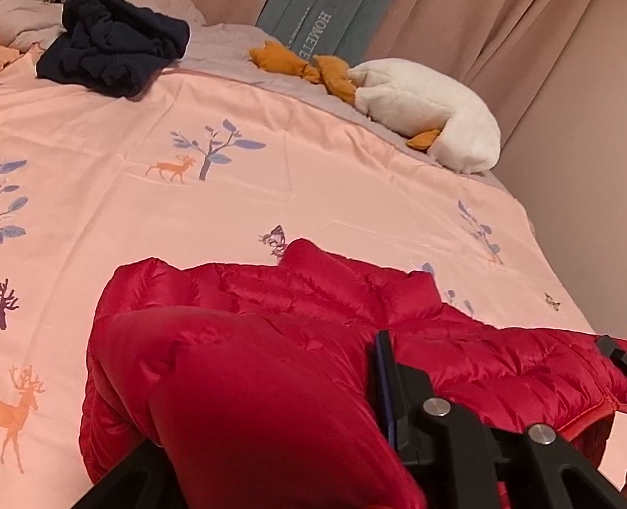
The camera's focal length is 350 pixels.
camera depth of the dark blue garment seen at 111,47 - 44 cm
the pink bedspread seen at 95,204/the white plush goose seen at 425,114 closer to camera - the pink bedspread
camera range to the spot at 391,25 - 113 cm
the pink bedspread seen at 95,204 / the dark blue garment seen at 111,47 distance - 35 cm
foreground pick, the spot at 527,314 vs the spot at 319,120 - the spot at 527,314
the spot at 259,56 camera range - 83 cm
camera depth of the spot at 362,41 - 118 cm
